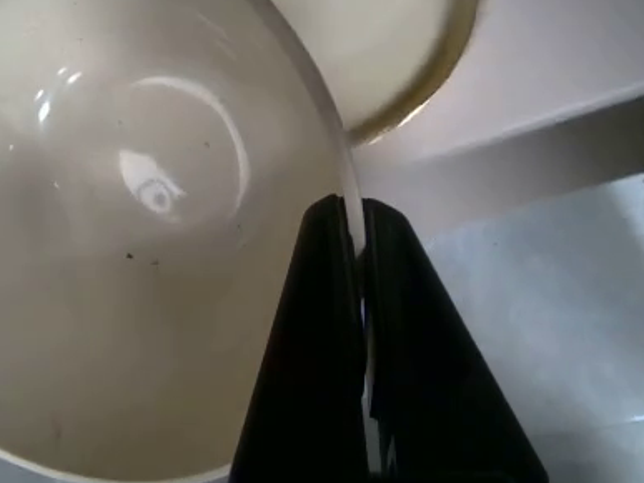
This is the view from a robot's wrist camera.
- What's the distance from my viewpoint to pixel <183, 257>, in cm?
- 20.3 centimeters.
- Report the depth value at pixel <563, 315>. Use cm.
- 64.0 centimeters.
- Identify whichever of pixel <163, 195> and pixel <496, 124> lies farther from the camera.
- Pixel <496, 124>.
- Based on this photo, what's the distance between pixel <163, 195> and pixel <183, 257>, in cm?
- 2.5 centimeters.
